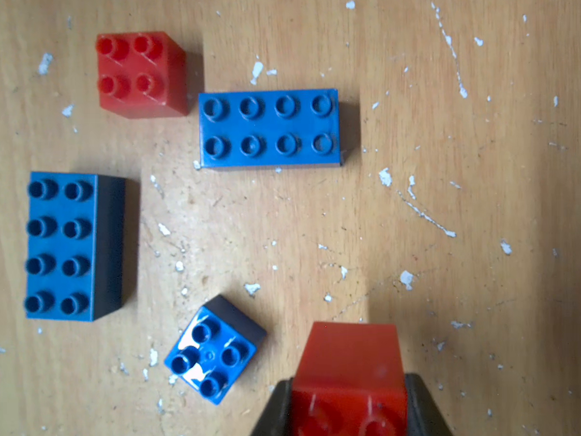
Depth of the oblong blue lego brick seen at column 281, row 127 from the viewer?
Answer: Roughly 0.145 metres from the viewpoint.
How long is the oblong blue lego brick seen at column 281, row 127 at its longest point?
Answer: close to 0.062 metres
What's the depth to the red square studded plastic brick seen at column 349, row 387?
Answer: Maybe 0.086 metres.
